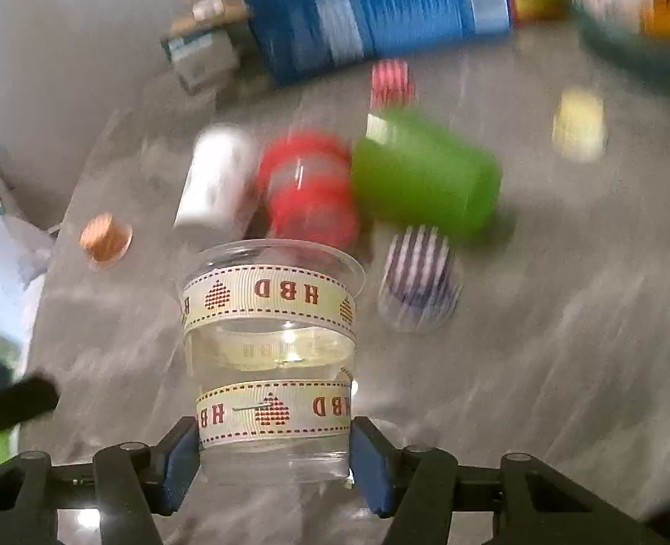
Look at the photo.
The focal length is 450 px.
Question: What's the camera depth reading for the spot at pixel x=305, y=361? I need it in cm. Answer in a sentence.
Answer: The camera depth at the spot at pixel x=305, y=361 is 12.6 cm.

Question: I need the depth offset of the spot at pixel x=103, y=55 relative to the spot at pixel x=600, y=391, please. I need it in cm. Answer in a sentence.
Answer: From the viewpoint, the spot at pixel x=103, y=55 is farther than the spot at pixel x=600, y=391 by approximately 43.2 cm.

Question: Distance of the spot at pixel x=211, y=460 from the lens? I need it in cm. Answer in a sentence.
Answer: From the lens, the spot at pixel x=211, y=460 is about 11.8 cm away.

Question: How far away from the viewer does the spot at pixel x=137, y=25 sit? I need it in cm. Answer in a sentence.
Answer: In this image, the depth of the spot at pixel x=137, y=25 is roughly 62.7 cm.

Question: What distance separates the spot at pixel x=521, y=493 from the spot at pixel x=124, y=335? I need it in cm. Answer in a sentence.
Answer: The spot at pixel x=521, y=493 and the spot at pixel x=124, y=335 sit about 32.4 cm from each other.

Question: what depth is the spot at pixel x=521, y=493 at
I need it in cm. Answer in a sentence.
Answer: The camera sees the spot at pixel x=521, y=493 at a depth of 7.2 cm.

Question: What is the true 3D distance from the spot at pixel x=103, y=55 to the spot at pixel x=600, y=391? I need it in cm. Answer in a sentence.
Answer: The estimated distance from the spot at pixel x=600, y=391 to the spot at pixel x=103, y=55 is 81.4 cm.

Question: So how far away from us is the spot at pixel x=124, y=335 in this picture? I need it in cm. Answer in a sentence.
Answer: The depth of the spot at pixel x=124, y=335 is 32.7 cm.

